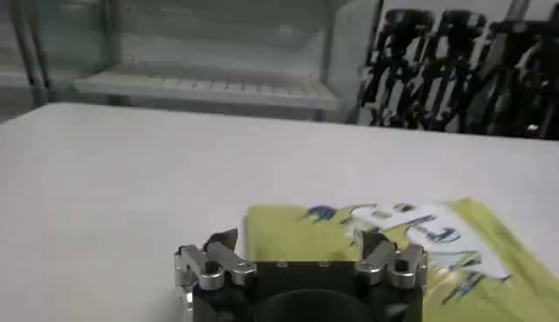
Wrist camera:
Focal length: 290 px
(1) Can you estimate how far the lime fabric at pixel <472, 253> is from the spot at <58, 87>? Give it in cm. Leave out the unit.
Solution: 108.8
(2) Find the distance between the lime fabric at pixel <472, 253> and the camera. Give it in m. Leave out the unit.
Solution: 0.276
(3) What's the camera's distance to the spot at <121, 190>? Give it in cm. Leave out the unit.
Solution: 31.4
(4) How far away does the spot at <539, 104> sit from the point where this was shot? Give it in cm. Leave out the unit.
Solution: 123.9
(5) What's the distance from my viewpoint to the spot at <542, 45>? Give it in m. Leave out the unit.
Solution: 1.220
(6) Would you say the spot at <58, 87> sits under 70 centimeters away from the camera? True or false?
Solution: False
